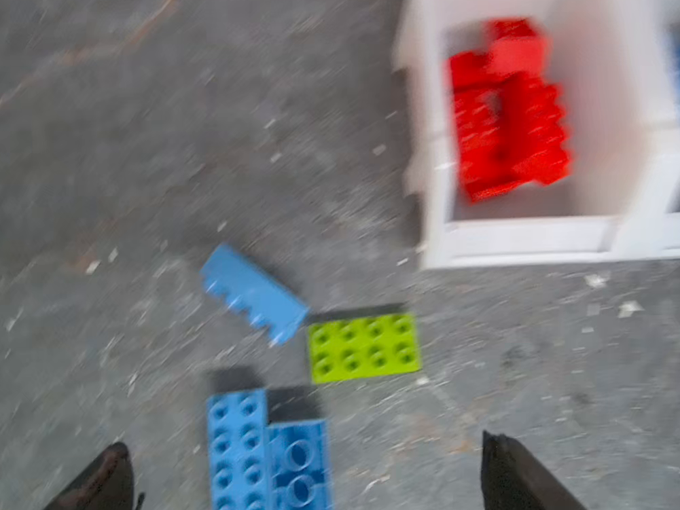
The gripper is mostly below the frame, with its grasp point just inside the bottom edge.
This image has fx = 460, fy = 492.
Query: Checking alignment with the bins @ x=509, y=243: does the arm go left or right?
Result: The lateral correction needed for the bins @ x=509, y=243 is to the right.
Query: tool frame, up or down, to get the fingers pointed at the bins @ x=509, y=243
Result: In the gripper frame, pointing straight at the bins @ x=509, y=243 requires the gripper to move down.
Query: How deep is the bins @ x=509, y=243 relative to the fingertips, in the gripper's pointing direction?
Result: Ignoring sideways offset, the bins @ x=509, y=243 is ahead of the fingertips along the gripper's axis by 163 mm.
